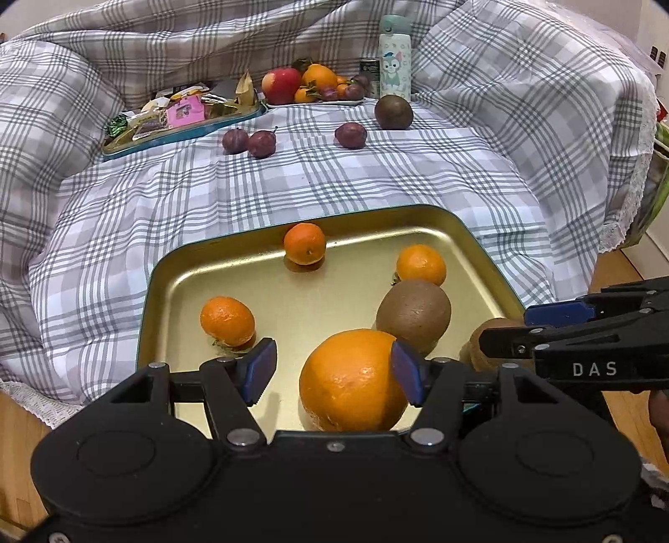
[request] Compare point column 204, row 458 with point column 516, row 80: which one is closer to the camera?
[reply] Point column 204, row 458
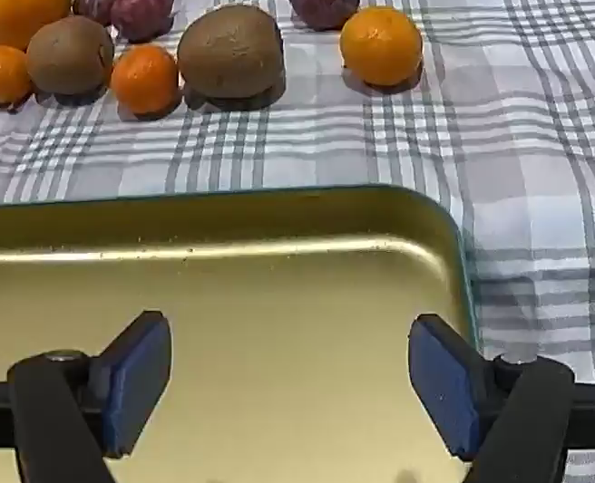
[request] Compare point column 455, row 72 with point column 527, row 204: which one is closer to the camera?
[reply] Point column 527, row 204
